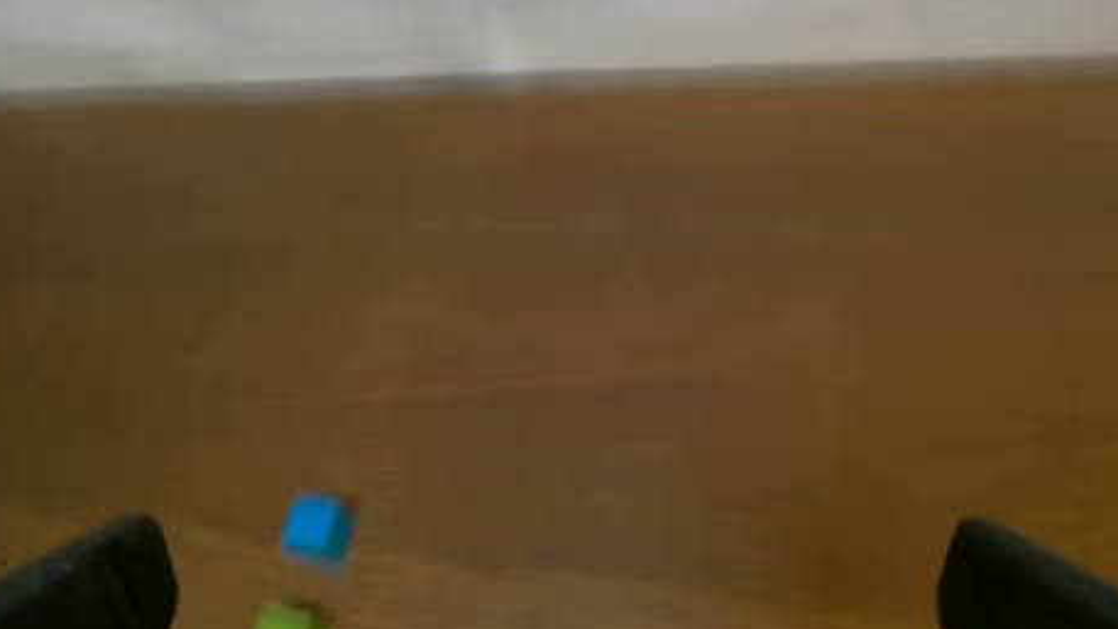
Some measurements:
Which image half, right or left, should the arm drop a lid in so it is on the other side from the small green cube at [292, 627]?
Right.

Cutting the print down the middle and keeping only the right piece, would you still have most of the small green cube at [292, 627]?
No.

